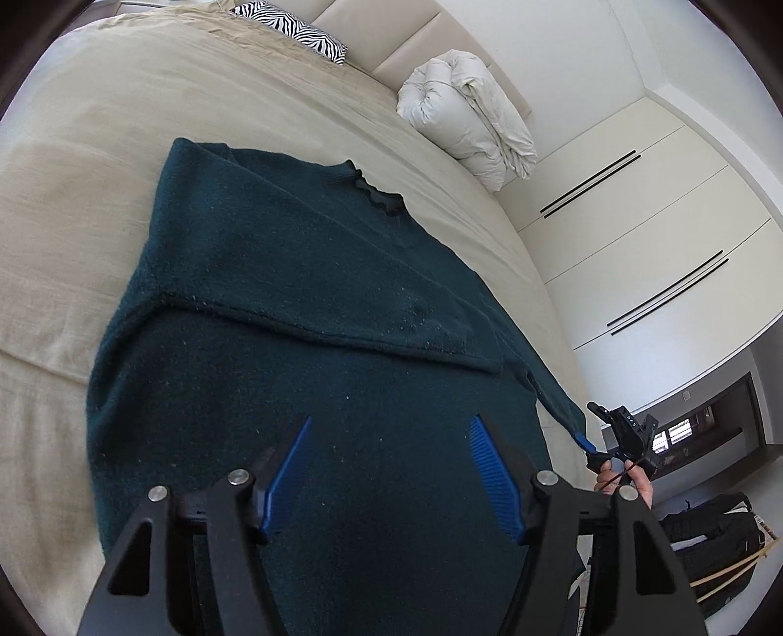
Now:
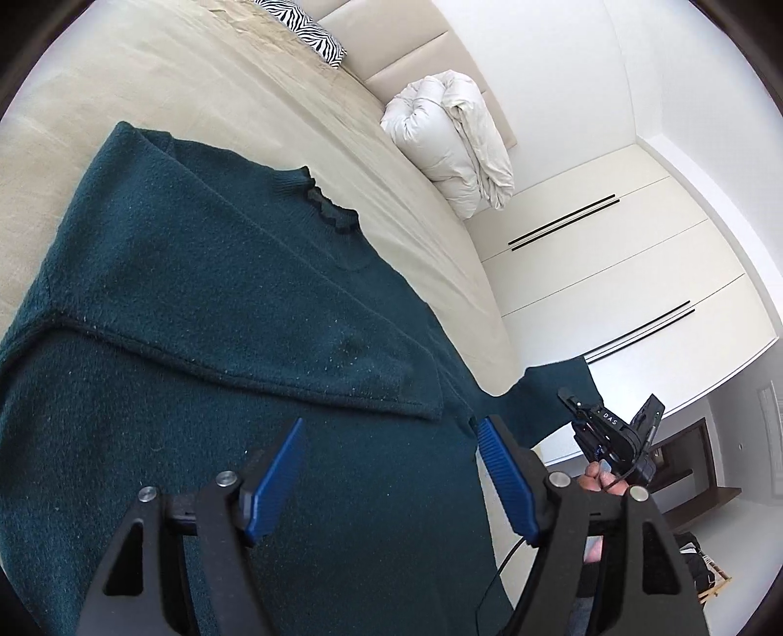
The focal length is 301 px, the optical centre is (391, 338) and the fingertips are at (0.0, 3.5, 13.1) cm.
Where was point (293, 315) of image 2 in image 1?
[368, 285]
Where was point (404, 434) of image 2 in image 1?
[472, 384]
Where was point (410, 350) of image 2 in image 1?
[468, 313]
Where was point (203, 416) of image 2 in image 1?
[308, 370]
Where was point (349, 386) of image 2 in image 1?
[424, 341]
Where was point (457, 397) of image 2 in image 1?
[514, 354]
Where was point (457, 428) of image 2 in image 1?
[517, 382]
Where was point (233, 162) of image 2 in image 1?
[288, 163]
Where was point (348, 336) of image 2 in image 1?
[414, 301]
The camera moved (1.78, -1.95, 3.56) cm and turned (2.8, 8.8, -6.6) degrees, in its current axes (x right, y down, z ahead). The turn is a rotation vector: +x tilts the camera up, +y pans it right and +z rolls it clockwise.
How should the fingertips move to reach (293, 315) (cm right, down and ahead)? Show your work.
Same point in image 1: (368, 285)
Lens distortion: too large to triangulate
Depth by eye: about 20.7 cm
Right of the camera: about -7.0 cm
Down from the camera: about -1.7 cm
Offset = (right, down, depth) - fingertips = (-7.0, -1.7, 20.7) - (0.0, 3.5, 13.1) = (-7.0, -5.2, 7.6) cm
Between the fingers? no
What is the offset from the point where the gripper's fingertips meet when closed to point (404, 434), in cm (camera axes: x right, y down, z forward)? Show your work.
Same point in image 1: (472, 384)
Lens distortion: small
Without the rotation = (472, 384) rotated by (-2.8, -8.8, 6.6) degrees = (418, 404)
Disparity in y = 404 - 434 = -30 px
Pixels from centre = 404 - 338 = 66 px
Depth = (focal length * move down - pixels from centre * move ahead) / disparity = (301 * (-1.95) - 66 * 3.56) / (-30) = (-586.95 - 234.96) / (-30) = -821.91 / (-30) = 27.4 cm
Right of the camera: about 1.2 cm
Down from the camera: about 9.0 cm
Offset = (right, down, depth) - fingertips = (1.2, 9.0, 27.4) - (0.0, 3.5, 13.1) = (1.2, 5.5, 14.3) cm
Between the fingers? no
